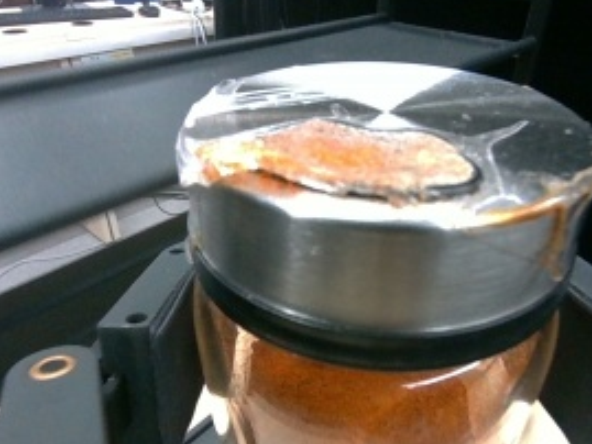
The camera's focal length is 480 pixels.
Could you tell me how far apart the jar at (381, 300) and the point at (34, 27) really are in inches? Answer in a sentence.
As the crow flies, the jar at (381, 300) to the point at (34, 27) is 73.1 inches.
Which would the camera see as farther away: the point at (333, 130) or the point at (34, 27)? Answer in a sentence.
Seen from the camera, of the point at (333, 130) and the point at (34, 27) the further one is the point at (34, 27).
depth of the point at (375, 137)
Measure in inches. Answer in a sentence.
Measured from the camera, the point at (375, 137) is 2.7 inches away.
What depth would a depth sensor at the camera report for the point at (18, 7) in inches? Answer in a sentence.
Along the camera's viewing axis, the point at (18, 7) is 68.5 inches out.
What is the direct line distance between the point at (375, 137) and the point at (465, 128) in inches? Answer in a sentence.
distance from the point at (375, 137) to the point at (465, 128) is roughly 0.6 inches
